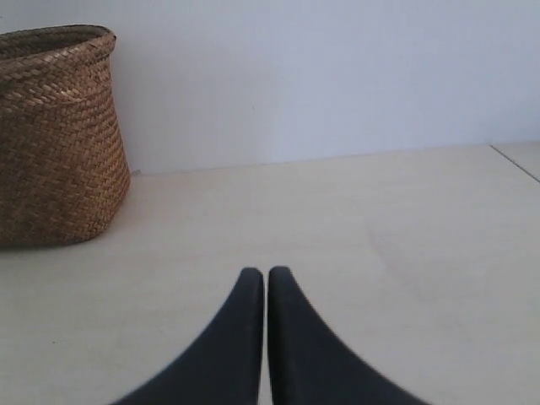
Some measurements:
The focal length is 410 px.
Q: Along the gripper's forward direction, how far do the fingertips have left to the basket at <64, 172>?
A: Approx. 36cm
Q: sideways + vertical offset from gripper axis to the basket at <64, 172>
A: 23cm to the left and 8cm down
